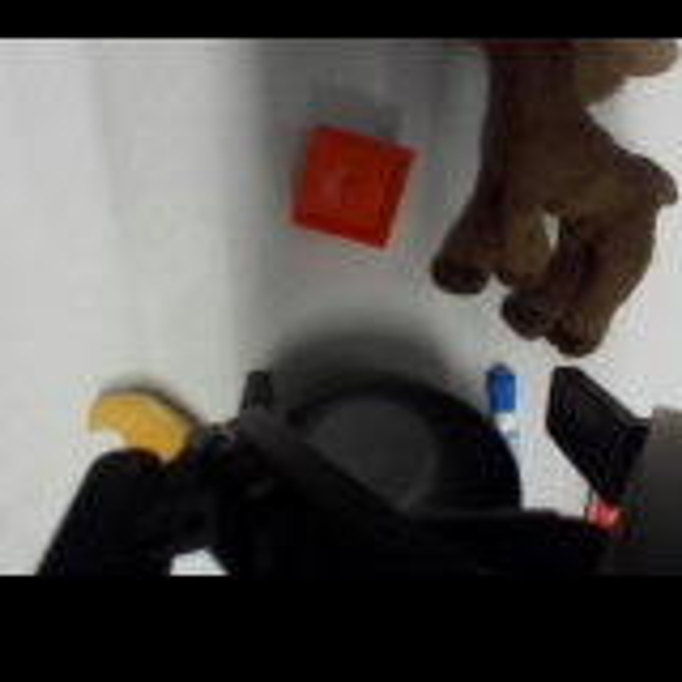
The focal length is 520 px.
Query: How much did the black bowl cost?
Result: I can't tell the bowl's price from a photo.
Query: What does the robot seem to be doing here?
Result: The gripper seems to be positioned over a black bowl, perhaps to pick it up or to move things around it.
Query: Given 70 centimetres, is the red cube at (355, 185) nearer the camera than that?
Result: Yes
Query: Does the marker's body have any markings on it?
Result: Yes, its white body has some blue markings, though they're too blurry to read.
